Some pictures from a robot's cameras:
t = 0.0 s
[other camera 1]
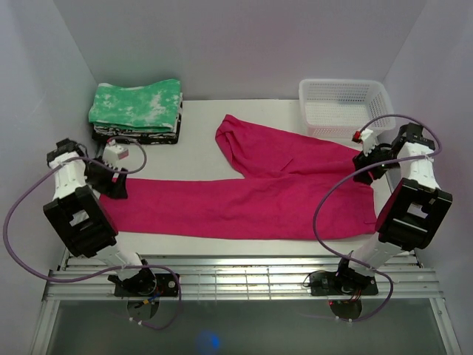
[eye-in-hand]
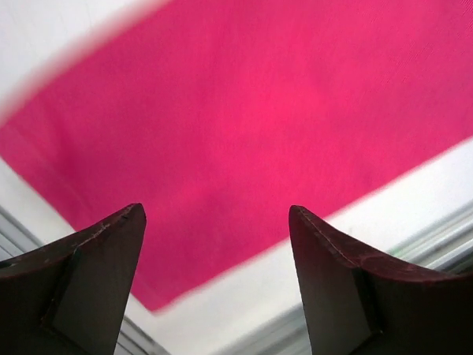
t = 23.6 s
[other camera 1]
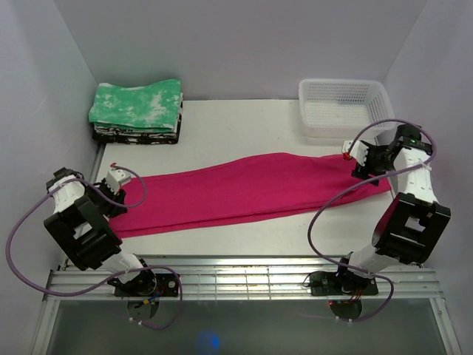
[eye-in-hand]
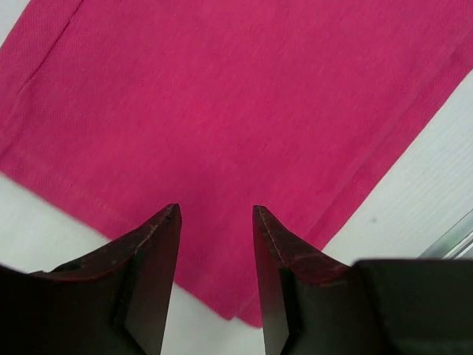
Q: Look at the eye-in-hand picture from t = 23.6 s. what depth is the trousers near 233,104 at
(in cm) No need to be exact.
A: 19 centimeters.
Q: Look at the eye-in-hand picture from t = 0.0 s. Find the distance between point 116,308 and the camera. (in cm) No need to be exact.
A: 12 centimeters.
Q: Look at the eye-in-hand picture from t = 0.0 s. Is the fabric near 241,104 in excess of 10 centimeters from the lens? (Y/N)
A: Y.
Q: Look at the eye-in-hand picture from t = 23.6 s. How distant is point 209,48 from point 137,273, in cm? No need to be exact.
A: 14 centimeters.
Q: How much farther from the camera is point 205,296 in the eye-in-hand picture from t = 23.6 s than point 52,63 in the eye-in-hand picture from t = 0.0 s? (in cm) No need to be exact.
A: 3 centimeters.
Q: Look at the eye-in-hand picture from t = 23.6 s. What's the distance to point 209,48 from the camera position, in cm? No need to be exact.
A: 18 centimeters.
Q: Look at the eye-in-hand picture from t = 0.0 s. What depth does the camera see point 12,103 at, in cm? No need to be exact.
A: 19 centimeters.
